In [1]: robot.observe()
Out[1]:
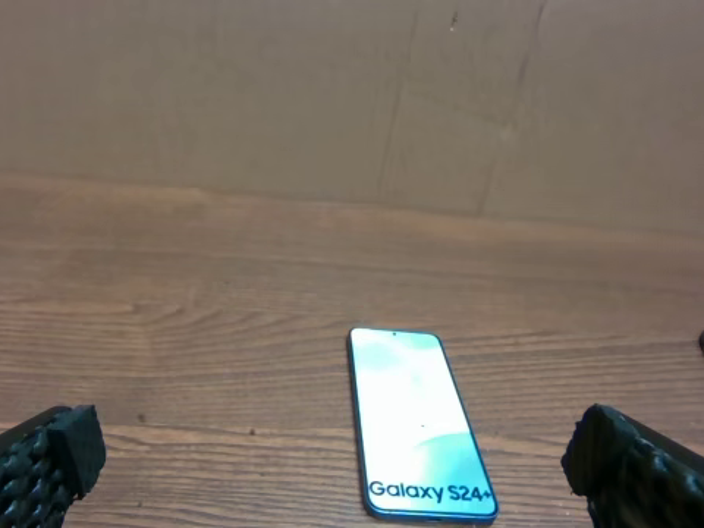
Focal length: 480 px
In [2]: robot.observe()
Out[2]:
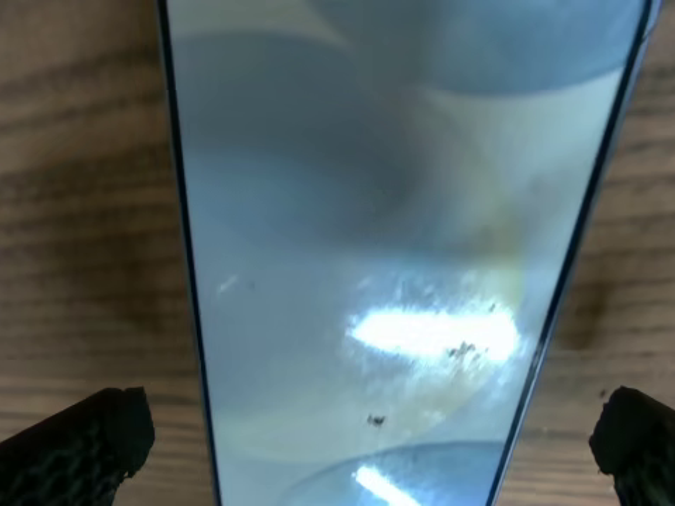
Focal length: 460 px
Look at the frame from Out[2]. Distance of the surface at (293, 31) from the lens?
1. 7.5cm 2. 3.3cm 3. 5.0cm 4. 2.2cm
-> 1.
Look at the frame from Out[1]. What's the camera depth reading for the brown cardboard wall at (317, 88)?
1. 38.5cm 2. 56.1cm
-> 2.
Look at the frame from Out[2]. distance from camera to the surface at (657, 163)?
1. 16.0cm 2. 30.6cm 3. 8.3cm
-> 3.
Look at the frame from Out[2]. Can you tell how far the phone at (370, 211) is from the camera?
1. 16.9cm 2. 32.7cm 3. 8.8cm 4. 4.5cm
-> 3.
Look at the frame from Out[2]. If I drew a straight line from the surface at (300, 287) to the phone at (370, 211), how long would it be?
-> 2.3cm.
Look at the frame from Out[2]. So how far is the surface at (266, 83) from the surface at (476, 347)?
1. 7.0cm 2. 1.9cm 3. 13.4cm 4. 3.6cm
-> 1.
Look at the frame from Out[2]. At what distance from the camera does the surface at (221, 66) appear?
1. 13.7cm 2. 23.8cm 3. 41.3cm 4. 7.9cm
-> 4.
